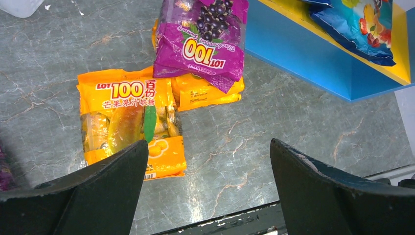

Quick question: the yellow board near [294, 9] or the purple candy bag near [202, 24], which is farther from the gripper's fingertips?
yellow board

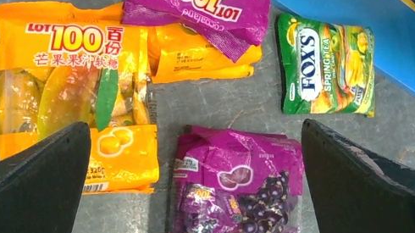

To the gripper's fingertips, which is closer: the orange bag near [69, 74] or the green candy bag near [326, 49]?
orange bag

